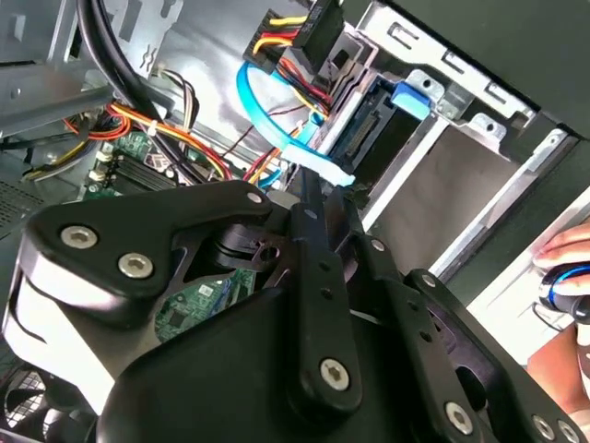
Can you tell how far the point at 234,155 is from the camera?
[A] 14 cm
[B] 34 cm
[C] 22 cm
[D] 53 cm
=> [B] 34 cm
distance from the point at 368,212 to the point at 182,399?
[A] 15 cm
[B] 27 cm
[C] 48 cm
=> [A] 15 cm
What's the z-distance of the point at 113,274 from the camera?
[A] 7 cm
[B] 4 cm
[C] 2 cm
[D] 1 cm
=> [A] 7 cm
